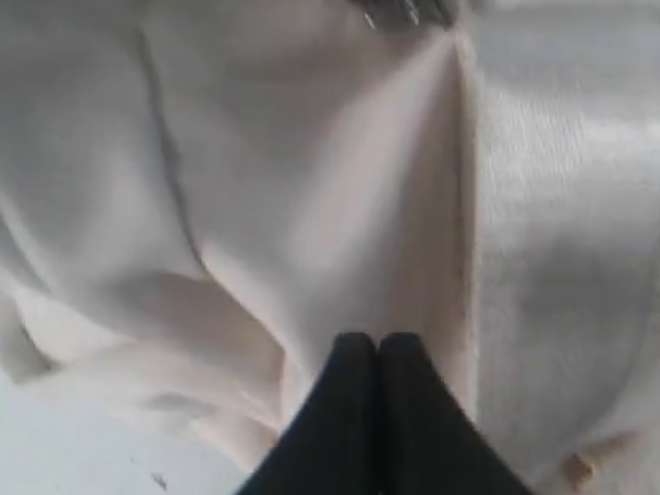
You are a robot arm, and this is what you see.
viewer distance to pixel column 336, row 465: 3.3 in.
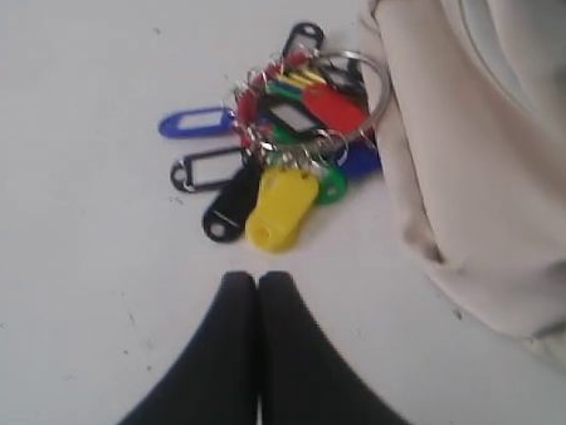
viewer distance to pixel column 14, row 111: 15.1 in.
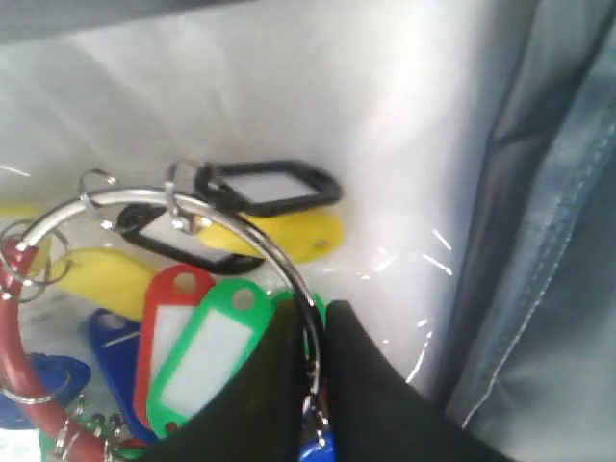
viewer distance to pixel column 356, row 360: 3.4 in.
